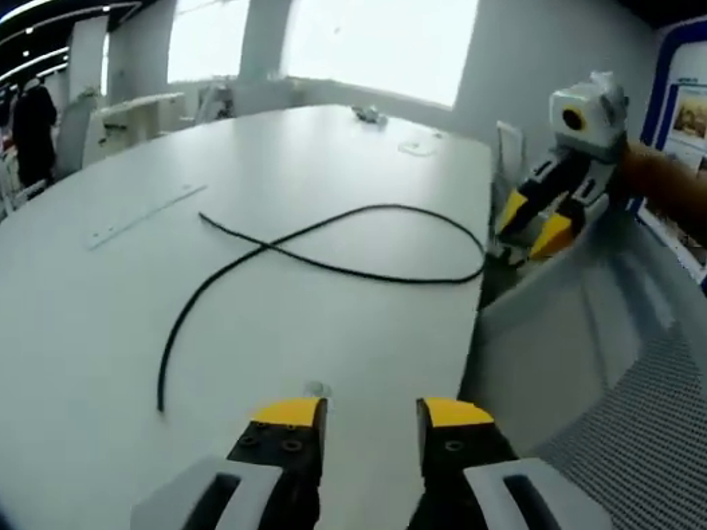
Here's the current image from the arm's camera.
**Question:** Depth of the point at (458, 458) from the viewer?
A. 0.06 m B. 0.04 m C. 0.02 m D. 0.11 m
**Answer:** A

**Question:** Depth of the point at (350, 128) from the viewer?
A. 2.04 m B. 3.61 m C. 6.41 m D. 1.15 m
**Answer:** D

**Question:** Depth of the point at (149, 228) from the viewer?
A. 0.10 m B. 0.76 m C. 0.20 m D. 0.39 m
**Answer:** D

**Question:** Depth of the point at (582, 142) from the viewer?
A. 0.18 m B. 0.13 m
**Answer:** A

